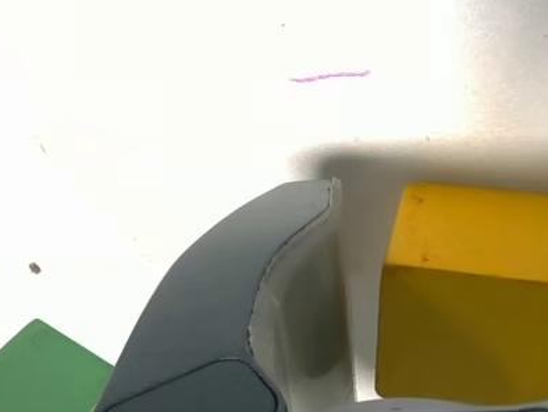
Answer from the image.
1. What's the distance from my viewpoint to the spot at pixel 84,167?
Approximately 176 millimetres.
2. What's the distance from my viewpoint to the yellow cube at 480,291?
Approximately 105 millimetres.
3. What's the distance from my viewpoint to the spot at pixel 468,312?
Approximately 108 millimetres.
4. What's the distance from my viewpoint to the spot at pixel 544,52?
Approximately 117 millimetres.
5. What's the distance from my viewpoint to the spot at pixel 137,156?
Approximately 168 millimetres.
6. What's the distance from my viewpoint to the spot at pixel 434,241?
Approximately 115 millimetres.
